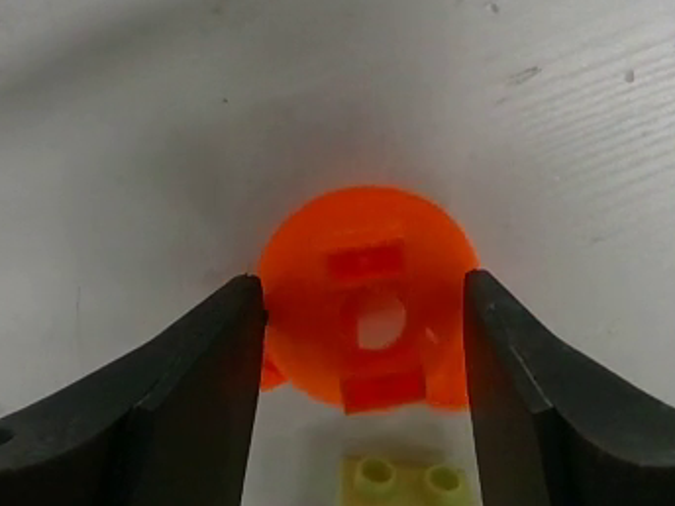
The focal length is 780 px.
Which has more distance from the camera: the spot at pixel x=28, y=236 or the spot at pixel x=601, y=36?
spot at pixel x=28, y=236
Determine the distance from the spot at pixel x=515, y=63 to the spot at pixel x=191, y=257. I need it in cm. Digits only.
7.7
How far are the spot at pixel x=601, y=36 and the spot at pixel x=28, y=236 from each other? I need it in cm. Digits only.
12.2
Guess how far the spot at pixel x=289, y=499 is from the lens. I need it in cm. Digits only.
19.9
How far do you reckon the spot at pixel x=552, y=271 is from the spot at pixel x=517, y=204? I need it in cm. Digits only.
1.8
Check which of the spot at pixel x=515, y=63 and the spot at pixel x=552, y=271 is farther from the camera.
spot at pixel x=552, y=271
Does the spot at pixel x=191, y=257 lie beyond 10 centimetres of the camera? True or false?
True.
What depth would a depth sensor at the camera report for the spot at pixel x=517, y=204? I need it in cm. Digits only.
15.8
